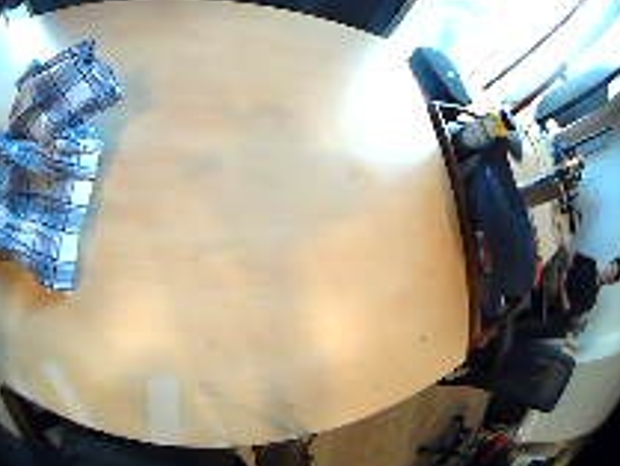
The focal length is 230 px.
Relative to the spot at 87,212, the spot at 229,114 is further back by 8.6 centimeters.
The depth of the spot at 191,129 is 23.4 centimeters.
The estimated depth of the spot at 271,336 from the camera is 22.6 centimeters.
